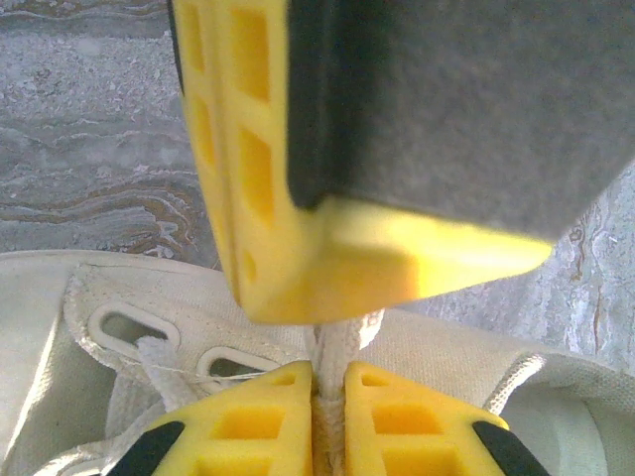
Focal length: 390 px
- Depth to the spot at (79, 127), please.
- About 6.9in.
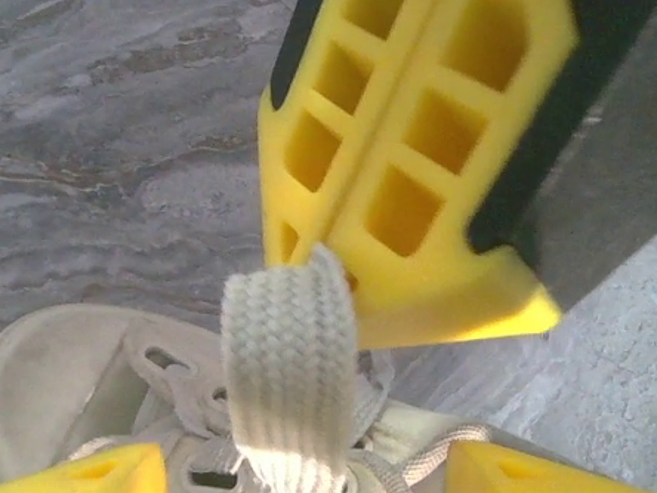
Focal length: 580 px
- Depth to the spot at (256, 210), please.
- About 12.5in.
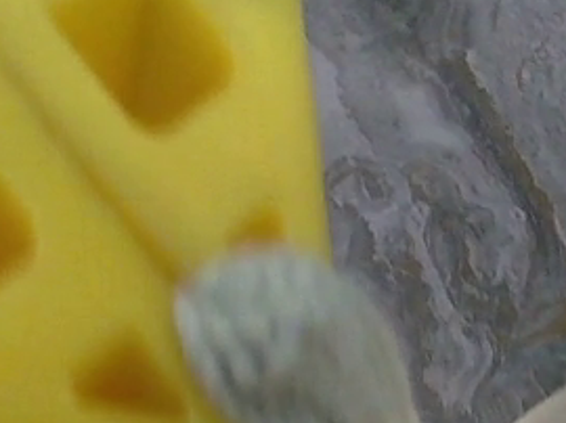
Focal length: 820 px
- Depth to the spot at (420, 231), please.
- About 10.8in.
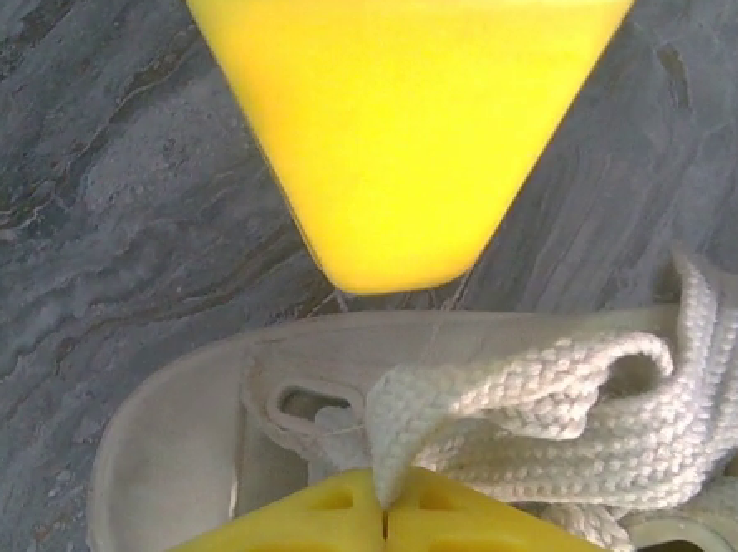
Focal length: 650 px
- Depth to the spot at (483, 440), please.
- About 3.5in.
